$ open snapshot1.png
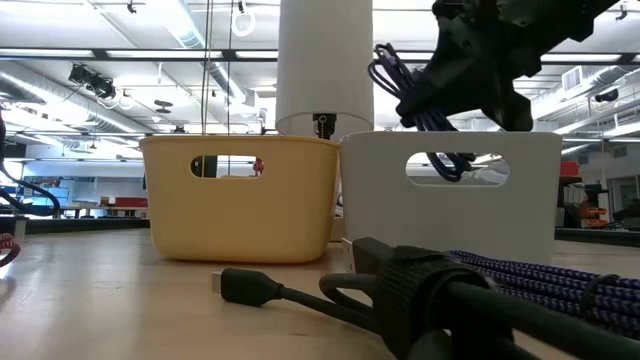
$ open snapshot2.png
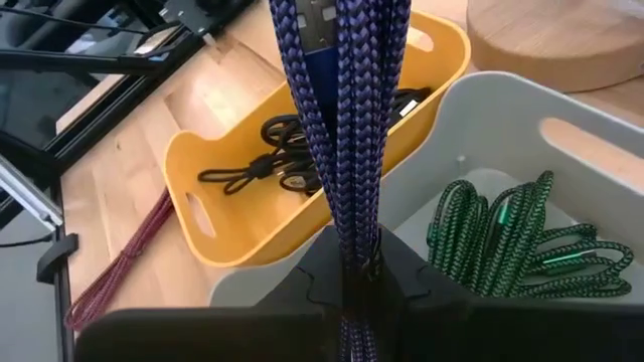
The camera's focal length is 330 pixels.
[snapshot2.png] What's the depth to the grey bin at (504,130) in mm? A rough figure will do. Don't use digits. One hundred seventy-eight millimetres.
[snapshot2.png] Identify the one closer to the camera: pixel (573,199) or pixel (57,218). Pixel (573,199).
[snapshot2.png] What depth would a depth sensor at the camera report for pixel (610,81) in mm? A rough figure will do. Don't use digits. Two hundred nine millimetres.
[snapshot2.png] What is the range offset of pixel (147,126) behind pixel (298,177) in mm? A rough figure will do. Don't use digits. One hundred eighty-four millimetres.
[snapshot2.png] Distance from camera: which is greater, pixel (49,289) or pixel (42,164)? Pixel (42,164).
